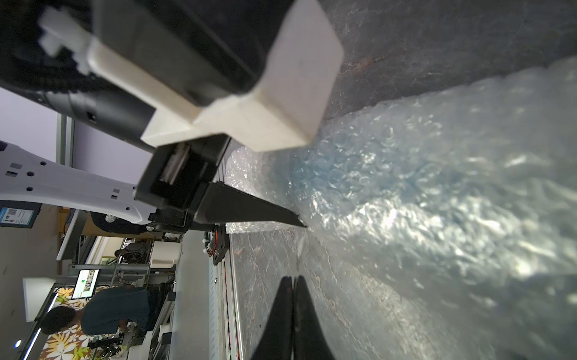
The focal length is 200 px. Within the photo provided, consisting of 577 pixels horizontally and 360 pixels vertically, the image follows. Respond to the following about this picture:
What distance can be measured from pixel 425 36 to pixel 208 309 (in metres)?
0.526

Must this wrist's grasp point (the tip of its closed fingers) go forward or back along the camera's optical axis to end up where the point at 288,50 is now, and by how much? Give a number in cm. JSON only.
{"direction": "back", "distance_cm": 5.0}

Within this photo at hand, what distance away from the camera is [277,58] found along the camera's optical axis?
44 mm

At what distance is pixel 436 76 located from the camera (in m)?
0.134

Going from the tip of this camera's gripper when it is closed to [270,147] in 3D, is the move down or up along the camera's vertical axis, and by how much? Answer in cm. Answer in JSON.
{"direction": "up", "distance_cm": 5.9}

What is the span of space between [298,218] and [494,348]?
10.6cm

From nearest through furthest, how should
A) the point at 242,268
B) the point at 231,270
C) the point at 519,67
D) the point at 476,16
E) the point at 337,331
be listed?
the point at 519,67, the point at 476,16, the point at 337,331, the point at 242,268, the point at 231,270

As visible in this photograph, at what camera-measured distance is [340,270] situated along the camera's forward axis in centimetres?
16.5

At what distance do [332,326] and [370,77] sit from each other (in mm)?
199

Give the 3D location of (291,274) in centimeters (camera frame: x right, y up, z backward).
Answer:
(0.3, -9.8, -21.8)

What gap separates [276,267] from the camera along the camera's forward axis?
0.799 feet

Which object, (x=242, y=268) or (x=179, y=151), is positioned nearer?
(x=179, y=151)

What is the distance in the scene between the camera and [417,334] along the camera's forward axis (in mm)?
113

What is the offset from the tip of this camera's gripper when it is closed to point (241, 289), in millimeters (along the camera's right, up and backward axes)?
(-74, -113, -218)

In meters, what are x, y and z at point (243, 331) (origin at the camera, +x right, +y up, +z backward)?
(-0.061, -0.198, -0.277)

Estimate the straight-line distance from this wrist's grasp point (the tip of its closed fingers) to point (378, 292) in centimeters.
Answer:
7.5

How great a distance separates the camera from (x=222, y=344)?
329 millimetres

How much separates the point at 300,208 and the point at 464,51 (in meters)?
0.135

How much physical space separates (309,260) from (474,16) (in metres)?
0.206

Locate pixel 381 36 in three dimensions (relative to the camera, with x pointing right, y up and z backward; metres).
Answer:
(0.084, 0.117, -0.181)

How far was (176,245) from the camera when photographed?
0.831 metres

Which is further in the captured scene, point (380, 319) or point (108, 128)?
point (380, 319)

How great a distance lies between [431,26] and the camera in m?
0.144

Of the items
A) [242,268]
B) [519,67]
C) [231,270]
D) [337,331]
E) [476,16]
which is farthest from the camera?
[231,270]

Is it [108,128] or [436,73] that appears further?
[436,73]

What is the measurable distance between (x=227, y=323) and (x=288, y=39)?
39.0cm

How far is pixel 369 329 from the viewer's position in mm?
135
